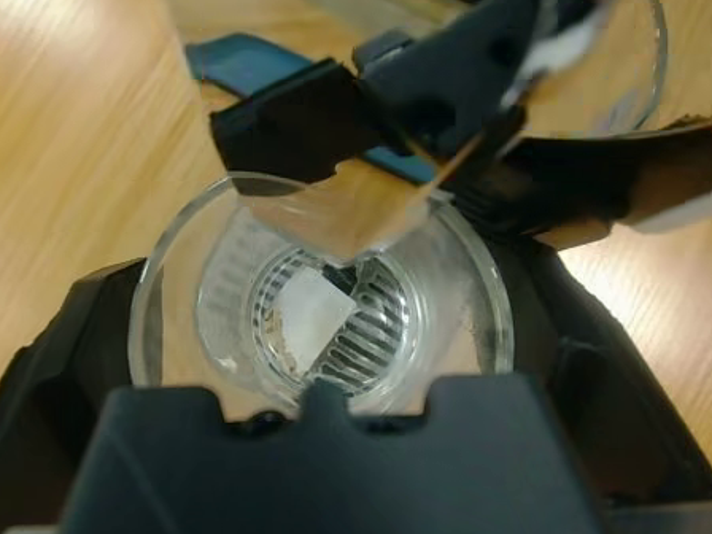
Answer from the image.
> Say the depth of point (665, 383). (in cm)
Around 19.9 cm.
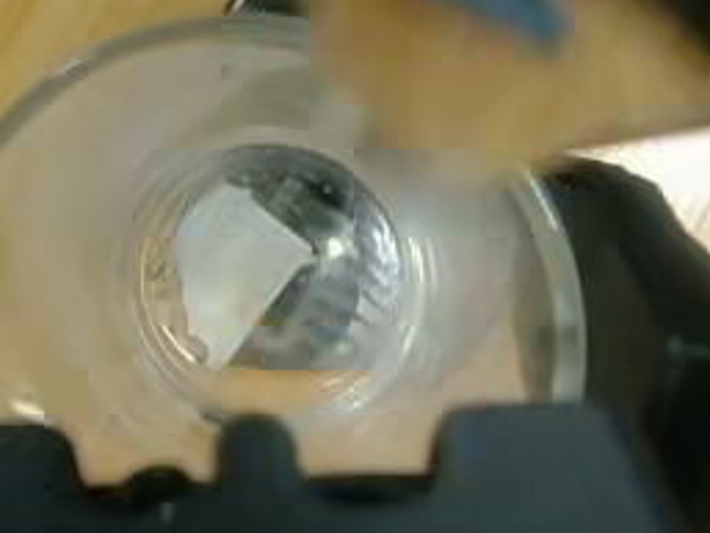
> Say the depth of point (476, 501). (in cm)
Around 5.3 cm.
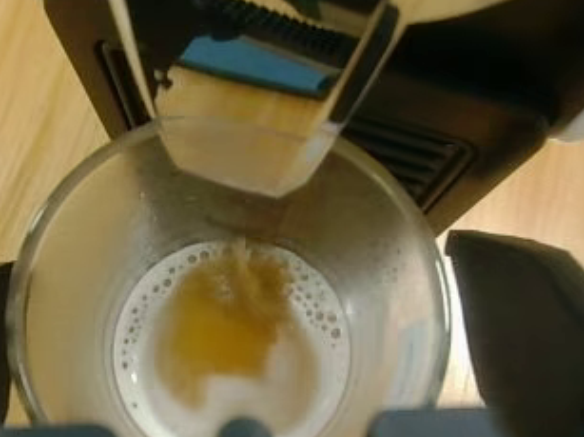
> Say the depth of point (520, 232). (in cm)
Around 22.1 cm.
